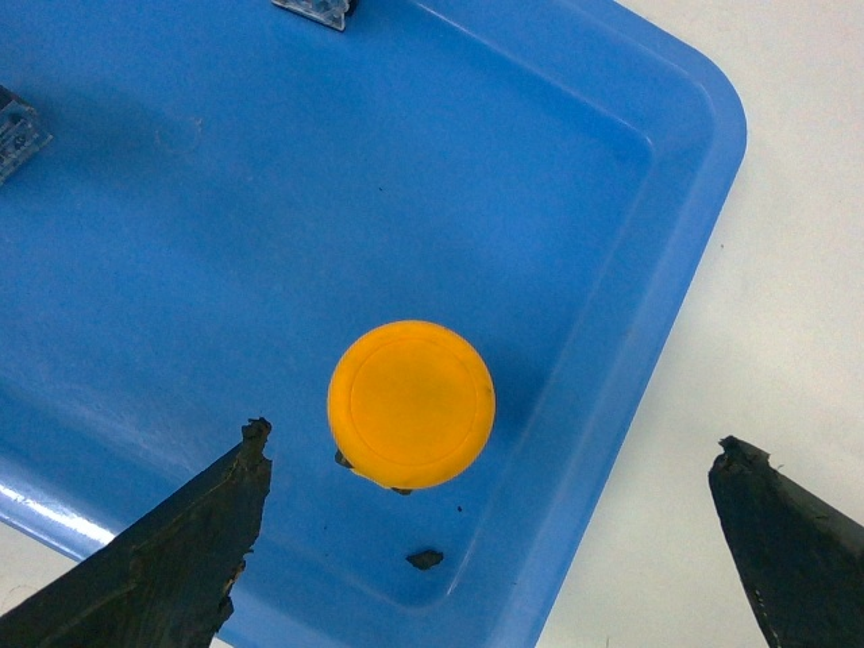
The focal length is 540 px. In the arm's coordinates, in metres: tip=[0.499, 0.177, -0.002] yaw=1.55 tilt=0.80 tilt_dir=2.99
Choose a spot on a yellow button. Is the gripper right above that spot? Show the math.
Yellow button: pixel (411, 402)
Going straight down, the gripper lands at: (470, 461)
Offset right in the picture: about -0.013 m
Offset up in the picture: about 0.013 m
Picture right, in the arm's axes = (cos(yaw), sin(yaw)) = (cos(1.55), sin(1.55)) = (0.021, 1.000)
Picture up, in the arm's axes = (-sin(yaw), cos(yaw)) = (-1.000, 0.021)
Move = offset right * picture right + offset up * picture up = -0.013 * (0.021, 1.000) + 0.013 * (-1.000, 0.021) = (-0.013, -0.013) m
Goal = tip + move = (0.499, 0.177) + (-0.013, -0.013) = (0.486, 0.164) m
Distance to move = sqrt((-0.013)^2 + (-0.013)^2) = 0.018 m
Lined up (within 0.02 m)? 0.018 < 0.02, so yes
